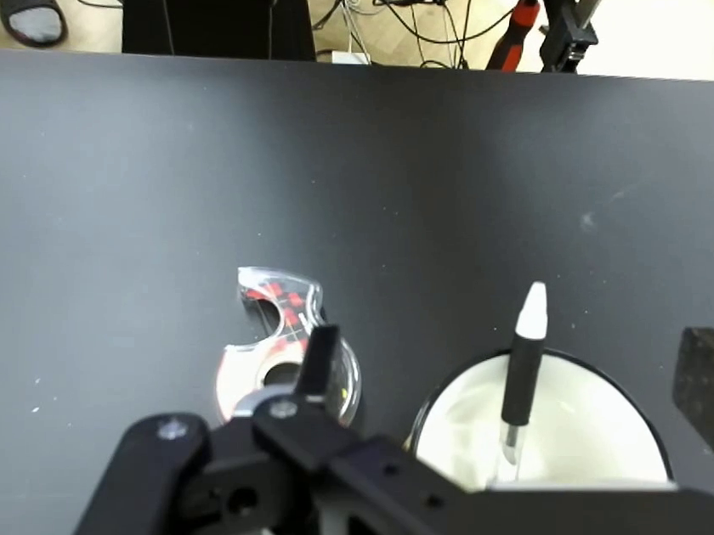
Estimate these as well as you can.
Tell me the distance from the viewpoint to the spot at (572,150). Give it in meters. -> The depth is 0.394 meters.
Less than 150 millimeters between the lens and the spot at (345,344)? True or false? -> false
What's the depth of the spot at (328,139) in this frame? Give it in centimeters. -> The depth is 37.0 centimeters.
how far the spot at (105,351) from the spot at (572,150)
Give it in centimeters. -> ~29.5 centimeters
